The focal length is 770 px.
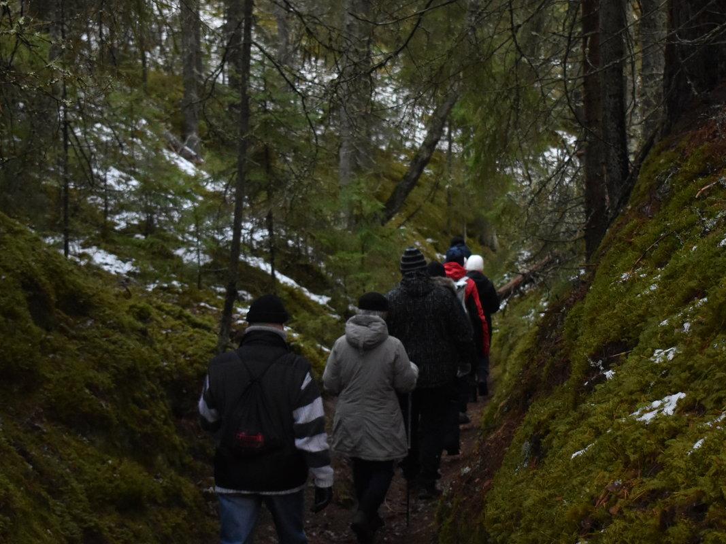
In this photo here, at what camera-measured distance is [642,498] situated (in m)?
2.87

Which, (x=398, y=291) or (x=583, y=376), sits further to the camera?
(x=398, y=291)

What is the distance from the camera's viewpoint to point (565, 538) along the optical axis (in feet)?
10.4

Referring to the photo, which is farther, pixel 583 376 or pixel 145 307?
pixel 145 307

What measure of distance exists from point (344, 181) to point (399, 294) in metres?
10.3

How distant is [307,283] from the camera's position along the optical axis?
15.9 meters

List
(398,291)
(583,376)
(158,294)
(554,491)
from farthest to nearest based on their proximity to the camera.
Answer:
(158,294), (398,291), (583,376), (554,491)

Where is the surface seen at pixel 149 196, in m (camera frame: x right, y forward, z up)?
(-3.65, 13.80, 1.31)

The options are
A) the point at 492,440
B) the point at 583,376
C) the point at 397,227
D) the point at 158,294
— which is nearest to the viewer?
the point at 583,376

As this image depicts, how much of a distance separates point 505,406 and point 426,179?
979 inches

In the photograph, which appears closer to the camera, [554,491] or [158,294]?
[554,491]

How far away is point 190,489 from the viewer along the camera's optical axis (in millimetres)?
7259

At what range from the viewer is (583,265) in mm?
7063

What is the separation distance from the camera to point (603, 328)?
4677 millimetres

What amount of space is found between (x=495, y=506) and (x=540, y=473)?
0.48 metres

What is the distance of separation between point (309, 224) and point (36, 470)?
8.31 m

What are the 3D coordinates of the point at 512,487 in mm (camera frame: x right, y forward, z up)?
(842, 4285, -1220)

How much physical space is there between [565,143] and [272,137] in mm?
5098

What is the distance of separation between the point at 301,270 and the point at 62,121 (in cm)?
823

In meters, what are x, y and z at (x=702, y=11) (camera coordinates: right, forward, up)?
(2.61, 5.70, 2.01)

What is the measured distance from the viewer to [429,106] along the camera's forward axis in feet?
25.1

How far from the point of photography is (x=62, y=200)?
43.7ft

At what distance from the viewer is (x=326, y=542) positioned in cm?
709
